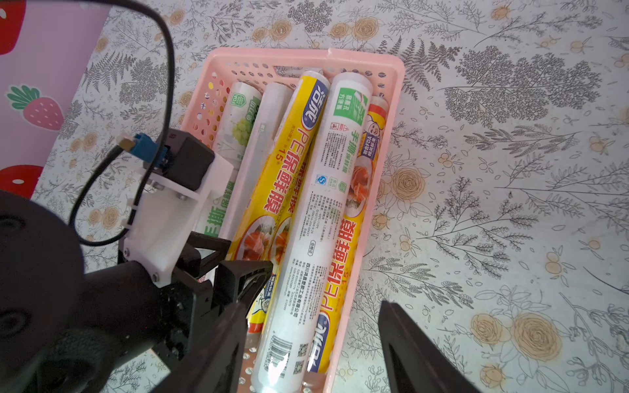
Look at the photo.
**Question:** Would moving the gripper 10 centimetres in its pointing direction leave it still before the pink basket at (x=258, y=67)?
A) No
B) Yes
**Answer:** B

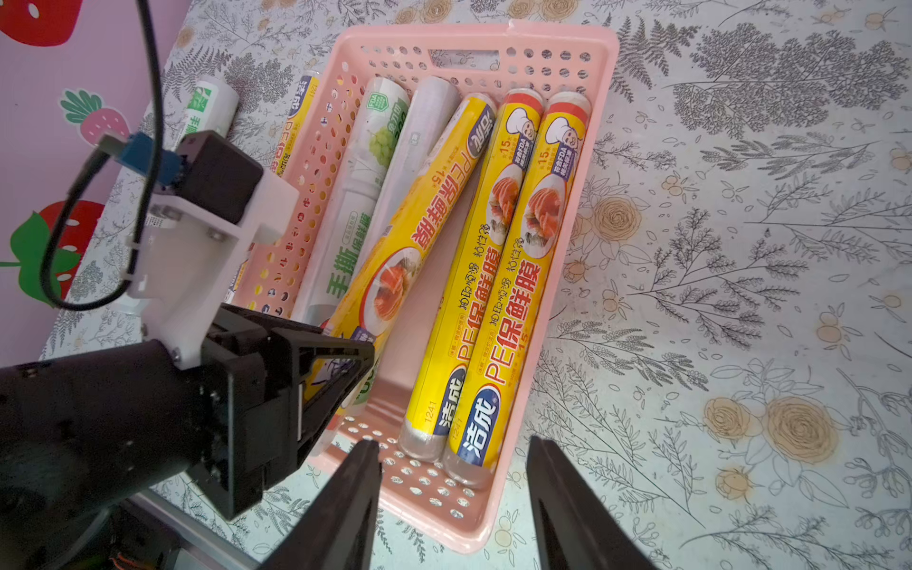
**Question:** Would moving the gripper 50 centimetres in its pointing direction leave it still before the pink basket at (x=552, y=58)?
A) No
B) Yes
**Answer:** A

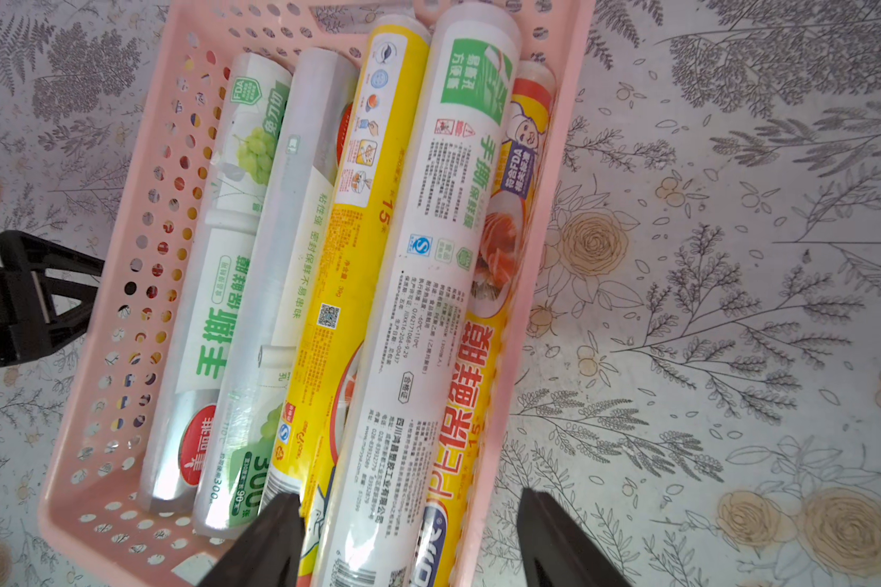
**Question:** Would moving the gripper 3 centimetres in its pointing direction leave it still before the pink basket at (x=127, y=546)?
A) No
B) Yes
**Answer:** B

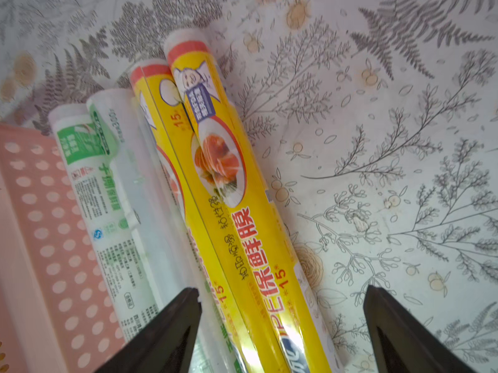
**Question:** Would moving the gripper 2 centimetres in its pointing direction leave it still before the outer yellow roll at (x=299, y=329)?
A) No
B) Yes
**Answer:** B

